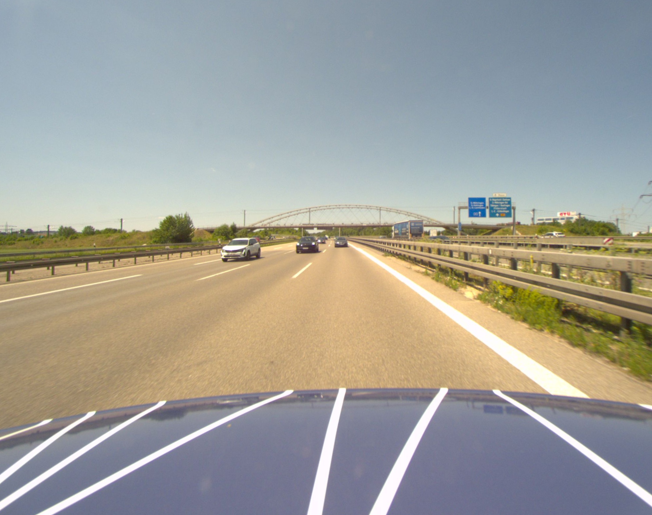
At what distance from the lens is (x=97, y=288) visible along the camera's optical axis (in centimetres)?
1179

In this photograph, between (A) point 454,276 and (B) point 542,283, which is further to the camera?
(A) point 454,276

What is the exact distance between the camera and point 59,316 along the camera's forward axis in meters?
7.49

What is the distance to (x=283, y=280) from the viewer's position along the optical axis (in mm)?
11755

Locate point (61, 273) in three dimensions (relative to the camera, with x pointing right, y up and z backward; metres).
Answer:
(-14.82, -0.86, -17.97)

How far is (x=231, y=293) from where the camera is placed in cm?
959

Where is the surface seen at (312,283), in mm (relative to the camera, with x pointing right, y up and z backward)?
(-446, -895, -10844)

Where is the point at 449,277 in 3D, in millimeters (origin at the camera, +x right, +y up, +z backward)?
(4435, -704, -10538)

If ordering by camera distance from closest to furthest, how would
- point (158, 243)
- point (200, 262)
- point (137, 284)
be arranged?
point (137, 284), point (200, 262), point (158, 243)

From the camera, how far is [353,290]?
919 centimetres

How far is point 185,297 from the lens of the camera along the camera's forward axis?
9.15 metres

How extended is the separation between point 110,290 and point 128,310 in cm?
417

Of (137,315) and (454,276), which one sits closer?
(137,315)

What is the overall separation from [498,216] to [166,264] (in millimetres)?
67541

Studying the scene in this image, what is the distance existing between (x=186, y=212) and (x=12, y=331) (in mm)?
66683

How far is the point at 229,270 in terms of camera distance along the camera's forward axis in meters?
16.2

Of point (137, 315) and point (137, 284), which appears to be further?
point (137, 284)

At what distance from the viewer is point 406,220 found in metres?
53.0

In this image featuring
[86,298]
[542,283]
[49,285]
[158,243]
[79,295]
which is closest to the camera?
[542,283]

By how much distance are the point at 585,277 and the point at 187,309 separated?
26.0 feet

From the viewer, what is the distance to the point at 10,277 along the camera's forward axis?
55.7 feet

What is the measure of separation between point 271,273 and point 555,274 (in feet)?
36.7

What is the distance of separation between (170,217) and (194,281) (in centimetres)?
5701
